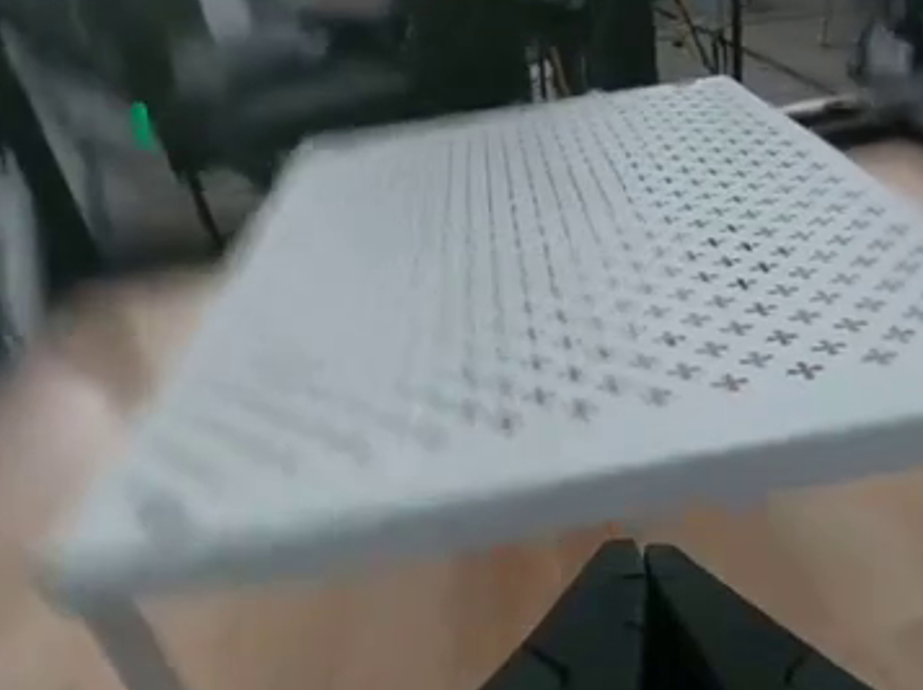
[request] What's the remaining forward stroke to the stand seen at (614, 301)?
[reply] Approximately 12 cm
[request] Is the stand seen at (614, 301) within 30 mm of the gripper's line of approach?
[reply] Yes
